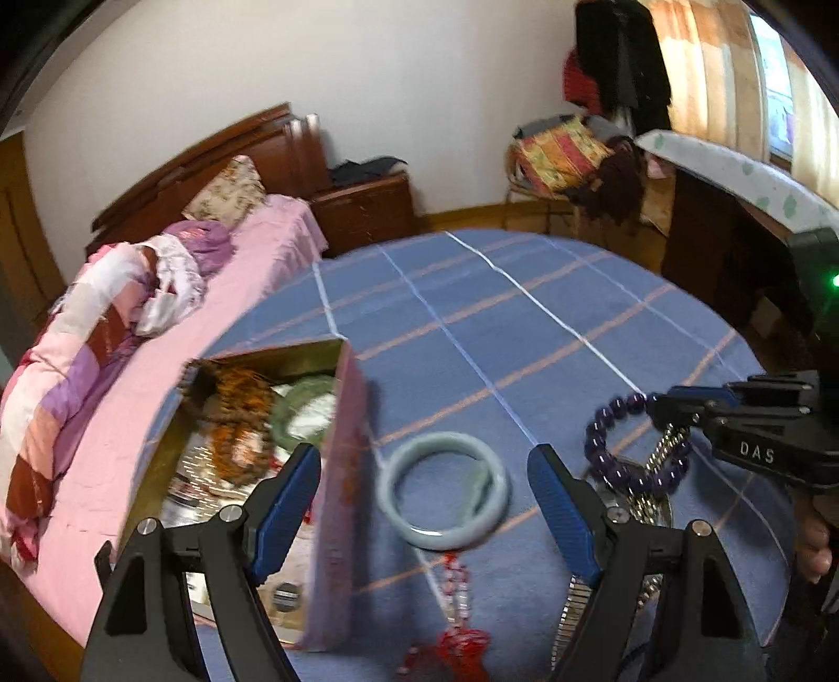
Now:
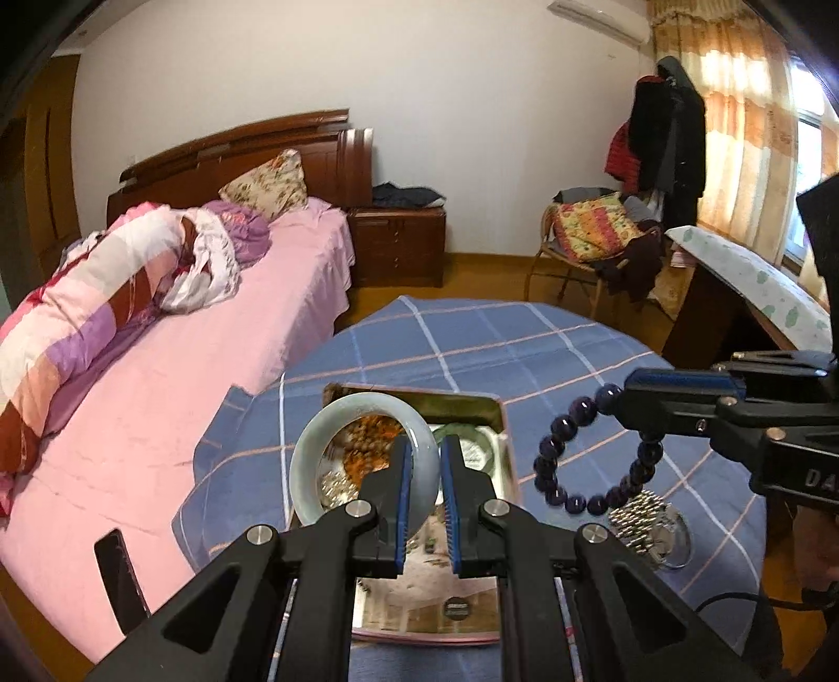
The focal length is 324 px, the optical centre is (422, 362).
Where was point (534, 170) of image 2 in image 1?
[492, 115]
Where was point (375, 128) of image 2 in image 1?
[320, 113]
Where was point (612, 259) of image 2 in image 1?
[585, 183]
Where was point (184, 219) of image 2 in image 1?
[145, 249]
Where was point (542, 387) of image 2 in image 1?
[443, 317]
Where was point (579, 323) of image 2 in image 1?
[513, 239]
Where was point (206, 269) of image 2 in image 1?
[170, 289]
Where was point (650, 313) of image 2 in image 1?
[645, 236]
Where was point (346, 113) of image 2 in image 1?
[288, 106]
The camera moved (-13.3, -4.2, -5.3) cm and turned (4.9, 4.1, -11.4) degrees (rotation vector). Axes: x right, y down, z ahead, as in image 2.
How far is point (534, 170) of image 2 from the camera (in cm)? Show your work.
Same point in image 1: (492, 115)
Lens distortion: too large to triangulate
Estimated depth ≈ 183.4 cm
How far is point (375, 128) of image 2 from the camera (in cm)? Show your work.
Same point in image 1: (320, 113)
Lens distortion: too large to triangulate
Estimated depth ≈ 157.7 cm
